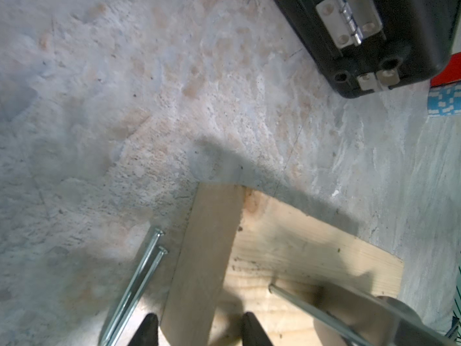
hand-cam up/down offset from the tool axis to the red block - Up by 9.5 centimetres.
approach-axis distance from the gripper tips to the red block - 26.9 centimetres.
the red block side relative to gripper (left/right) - Right.
